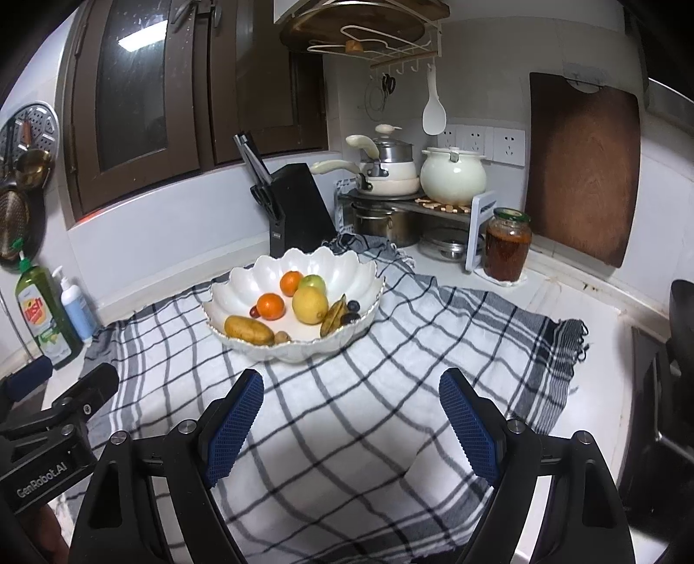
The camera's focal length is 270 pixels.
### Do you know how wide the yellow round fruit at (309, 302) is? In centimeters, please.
Approx. 5.6 centimeters

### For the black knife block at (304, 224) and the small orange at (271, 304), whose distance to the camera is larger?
The black knife block

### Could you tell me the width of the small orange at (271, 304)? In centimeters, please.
Approx. 4.5 centimeters

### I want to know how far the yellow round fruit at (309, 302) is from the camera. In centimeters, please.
Approx. 38.6 centimeters

